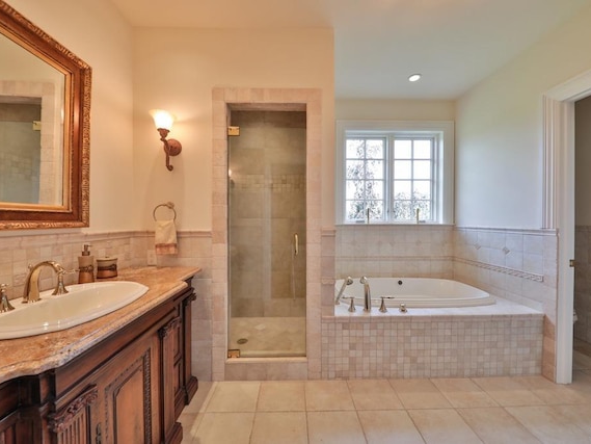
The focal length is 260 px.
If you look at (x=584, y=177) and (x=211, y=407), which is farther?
(x=584, y=177)

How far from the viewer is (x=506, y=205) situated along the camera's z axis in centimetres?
243

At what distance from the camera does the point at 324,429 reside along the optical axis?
156 centimetres

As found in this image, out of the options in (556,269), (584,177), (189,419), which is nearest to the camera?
(189,419)

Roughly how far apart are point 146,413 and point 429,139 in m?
3.68

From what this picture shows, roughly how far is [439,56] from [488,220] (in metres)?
1.65

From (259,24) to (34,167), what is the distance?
172 centimetres

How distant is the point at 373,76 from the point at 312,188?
4.96ft

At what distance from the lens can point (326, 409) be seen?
1725 millimetres

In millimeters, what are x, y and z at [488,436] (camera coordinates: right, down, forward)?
(1116, 1233, 1503)

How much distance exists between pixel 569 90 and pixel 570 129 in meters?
0.27

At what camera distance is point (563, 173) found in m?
1.92

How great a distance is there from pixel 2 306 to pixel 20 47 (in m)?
1.14

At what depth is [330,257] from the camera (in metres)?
2.04

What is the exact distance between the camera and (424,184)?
130 inches

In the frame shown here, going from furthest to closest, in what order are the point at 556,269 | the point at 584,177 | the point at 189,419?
the point at 584,177, the point at 556,269, the point at 189,419

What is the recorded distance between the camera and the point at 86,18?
160 centimetres

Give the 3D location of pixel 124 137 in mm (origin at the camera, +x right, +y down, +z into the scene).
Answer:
(-1248, -615, 1926)

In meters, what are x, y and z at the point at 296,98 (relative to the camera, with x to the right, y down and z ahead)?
(0.01, -0.95, 2.00)

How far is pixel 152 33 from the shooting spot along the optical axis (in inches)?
79.5

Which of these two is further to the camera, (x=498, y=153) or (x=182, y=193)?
(x=498, y=153)

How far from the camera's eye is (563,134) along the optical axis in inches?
76.1
